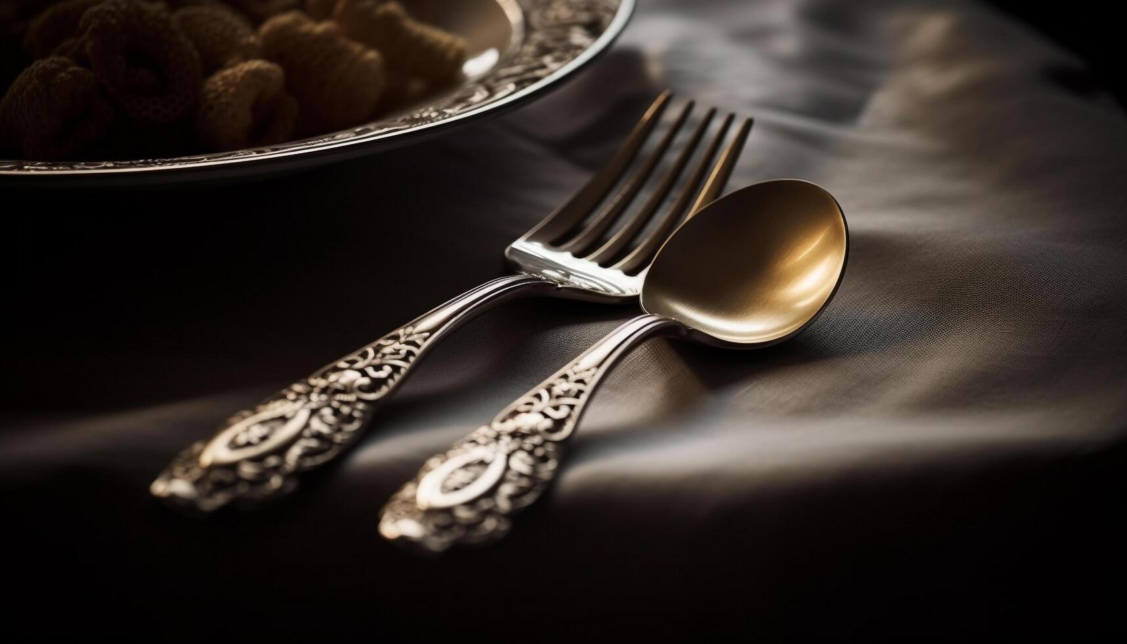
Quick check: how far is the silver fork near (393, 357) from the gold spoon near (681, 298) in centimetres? 7.2 centimetres
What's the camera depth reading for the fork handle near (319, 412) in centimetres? 23.6 centimetres
